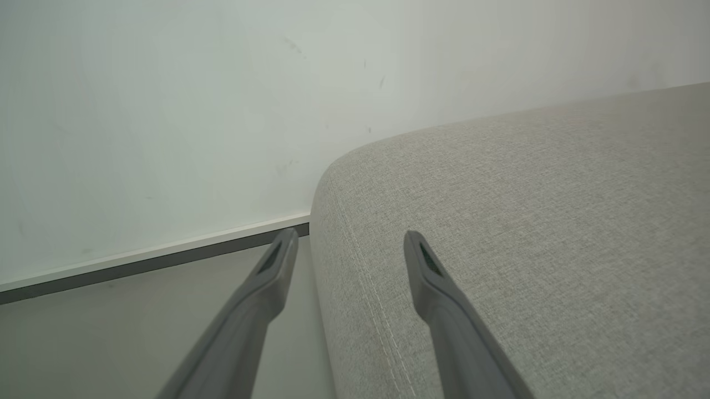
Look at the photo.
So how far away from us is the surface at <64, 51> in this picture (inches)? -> Roughly 14.7in.
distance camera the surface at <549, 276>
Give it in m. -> Roughly 0.148m.
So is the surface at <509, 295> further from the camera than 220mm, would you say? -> Nope.
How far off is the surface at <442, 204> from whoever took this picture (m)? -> Roughly 0.213m.
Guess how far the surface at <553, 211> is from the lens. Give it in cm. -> Roughly 18.2cm.
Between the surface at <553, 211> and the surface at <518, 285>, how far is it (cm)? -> Roughly 6.9cm.
